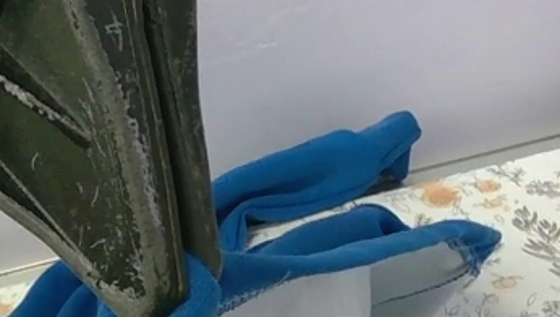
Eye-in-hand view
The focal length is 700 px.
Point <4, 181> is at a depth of 5.5 in.
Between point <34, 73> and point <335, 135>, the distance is 19.1 in.
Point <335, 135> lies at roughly 24.2 in from the camera.
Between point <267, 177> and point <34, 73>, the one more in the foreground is point <34, 73>.
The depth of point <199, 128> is 5.5 in.
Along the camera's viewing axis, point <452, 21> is 26.4 in out.
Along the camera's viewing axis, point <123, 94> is 4.9 in out.
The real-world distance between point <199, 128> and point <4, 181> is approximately 1.7 in.
